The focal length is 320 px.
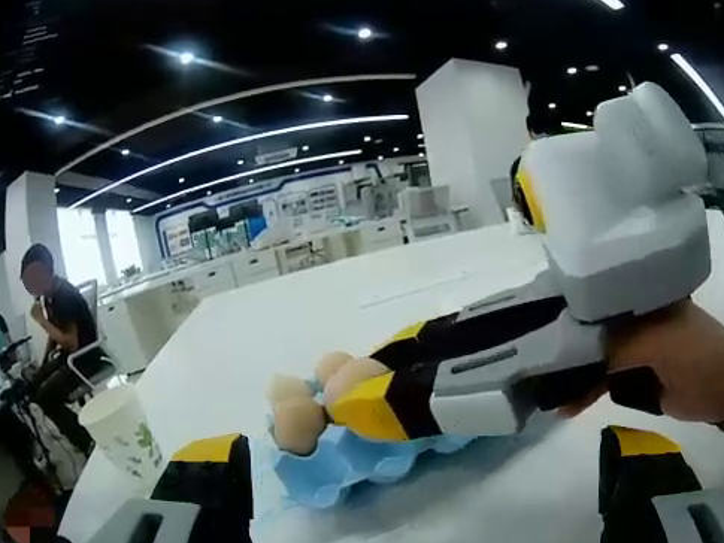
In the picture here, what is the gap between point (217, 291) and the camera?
252.6cm

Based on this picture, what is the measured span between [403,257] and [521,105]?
3.677m

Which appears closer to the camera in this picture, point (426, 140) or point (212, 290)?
point (212, 290)

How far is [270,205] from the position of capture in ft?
19.306

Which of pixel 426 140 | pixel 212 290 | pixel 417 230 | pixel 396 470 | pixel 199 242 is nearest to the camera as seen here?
pixel 396 470

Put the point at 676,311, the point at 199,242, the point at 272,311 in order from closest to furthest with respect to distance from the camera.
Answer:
the point at 676,311 → the point at 272,311 → the point at 199,242

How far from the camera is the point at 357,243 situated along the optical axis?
3.045m

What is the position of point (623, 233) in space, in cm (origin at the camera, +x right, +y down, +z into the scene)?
(7.4, -1.2, 6.8)

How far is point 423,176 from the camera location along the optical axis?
5.713 metres

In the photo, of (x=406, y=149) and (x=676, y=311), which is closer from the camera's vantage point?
(x=676, y=311)

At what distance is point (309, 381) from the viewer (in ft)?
0.829

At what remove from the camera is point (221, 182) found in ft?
19.092

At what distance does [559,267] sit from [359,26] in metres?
3.583

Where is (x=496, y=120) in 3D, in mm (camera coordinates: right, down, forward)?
(1525, -1854, 3233)

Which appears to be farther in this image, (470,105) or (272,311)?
(470,105)

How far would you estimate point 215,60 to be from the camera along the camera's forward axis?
256.6cm

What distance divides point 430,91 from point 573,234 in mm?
4341

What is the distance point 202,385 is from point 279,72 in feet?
12.923

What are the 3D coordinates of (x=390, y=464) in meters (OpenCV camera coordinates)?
(0.013, 0.121, 0.171)

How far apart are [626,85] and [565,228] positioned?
6.162m

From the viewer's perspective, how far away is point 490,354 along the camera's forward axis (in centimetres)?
10.7

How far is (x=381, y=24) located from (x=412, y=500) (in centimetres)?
367.8

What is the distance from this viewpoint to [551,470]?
14.0 cm
